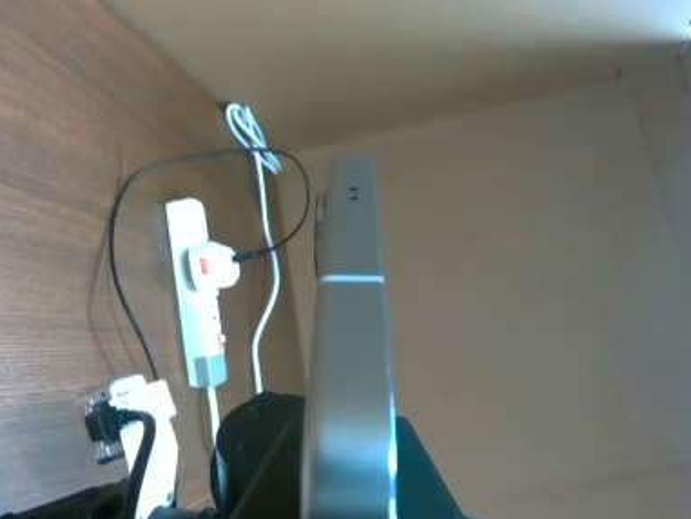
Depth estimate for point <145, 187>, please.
about 60.3 cm

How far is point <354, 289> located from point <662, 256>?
about 96.9 cm

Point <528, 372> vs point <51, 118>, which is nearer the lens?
point <51, 118>

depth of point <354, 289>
about 8.6 cm

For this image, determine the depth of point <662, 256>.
about 91.8 cm

